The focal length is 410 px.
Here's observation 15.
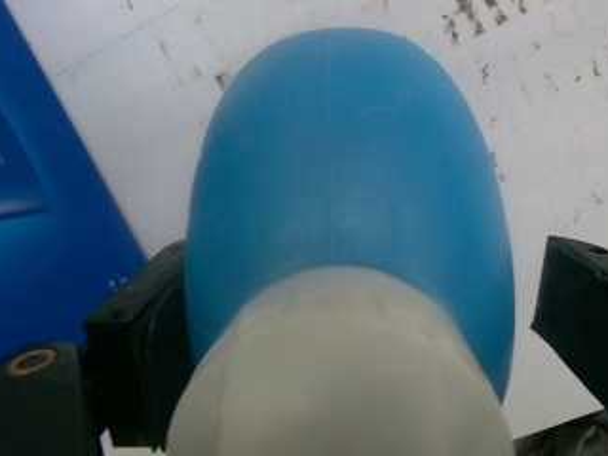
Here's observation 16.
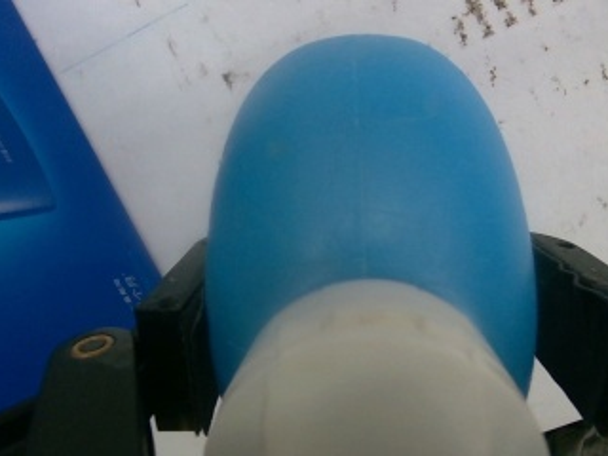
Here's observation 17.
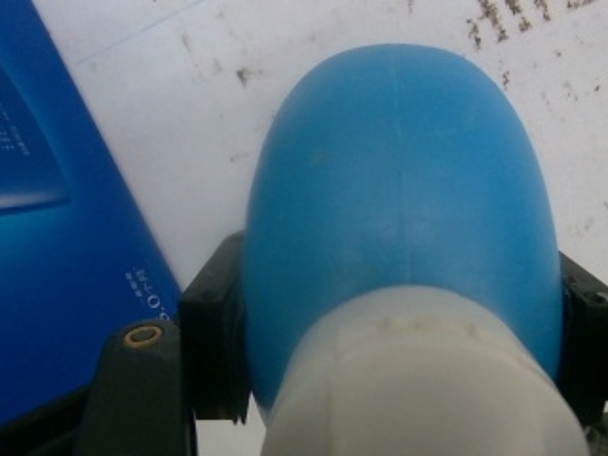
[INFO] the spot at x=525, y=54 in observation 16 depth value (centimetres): 19.2
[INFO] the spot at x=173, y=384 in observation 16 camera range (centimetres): 7.3
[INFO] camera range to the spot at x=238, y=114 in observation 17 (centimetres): 21.8
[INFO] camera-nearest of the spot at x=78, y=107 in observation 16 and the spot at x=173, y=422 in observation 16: spot at x=173, y=422 in observation 16
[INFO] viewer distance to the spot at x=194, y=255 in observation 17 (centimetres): 23.9
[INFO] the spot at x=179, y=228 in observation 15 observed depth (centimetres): 23.4
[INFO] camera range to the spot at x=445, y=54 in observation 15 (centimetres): 19.7
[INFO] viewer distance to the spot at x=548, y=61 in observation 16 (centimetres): 19.1
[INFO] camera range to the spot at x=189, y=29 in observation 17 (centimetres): 21.1
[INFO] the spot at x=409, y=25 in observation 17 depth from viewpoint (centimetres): 19.7
